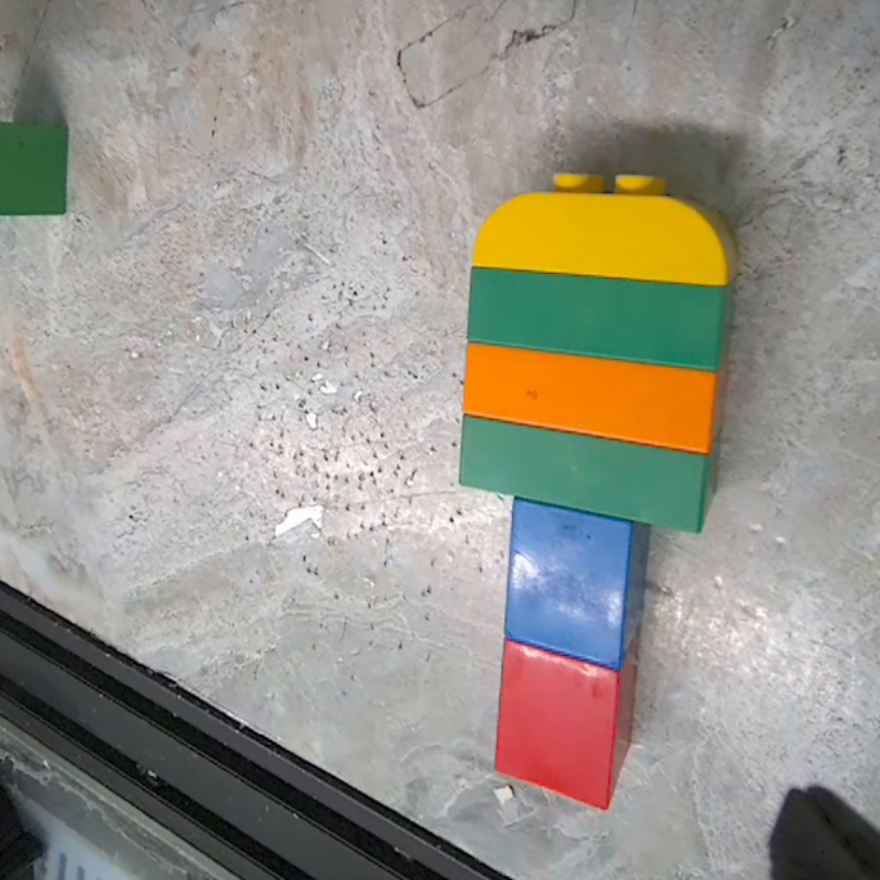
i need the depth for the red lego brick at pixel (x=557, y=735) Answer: Roughly 239 millimeters.
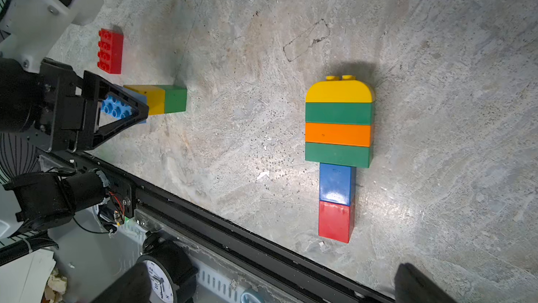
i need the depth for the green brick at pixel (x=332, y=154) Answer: Roughly 246 millimeters.
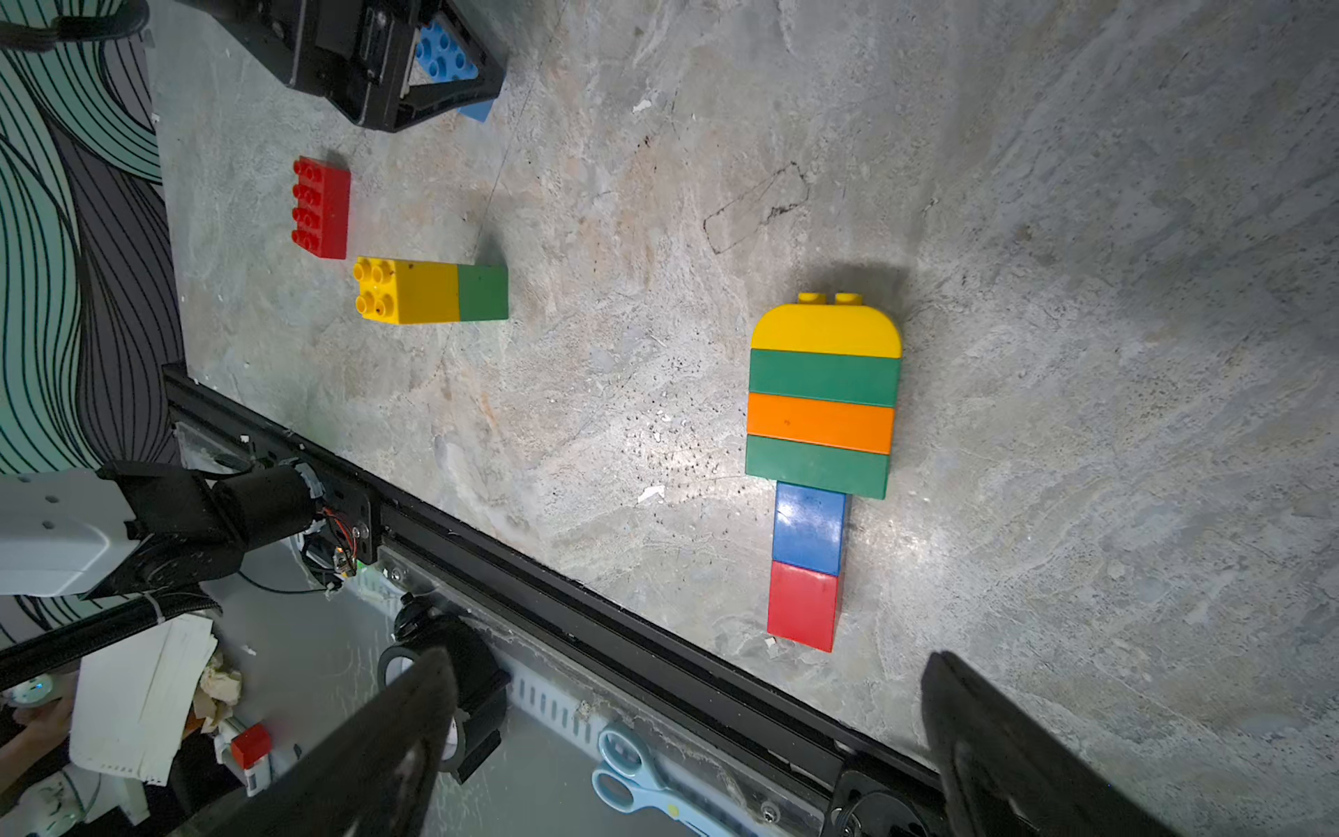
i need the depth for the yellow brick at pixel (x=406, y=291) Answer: Roughly 255 millimeters.
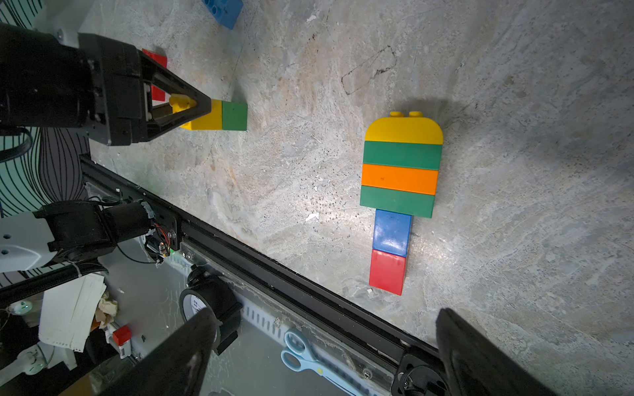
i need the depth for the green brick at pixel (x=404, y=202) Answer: Roughly 196 millimeters.
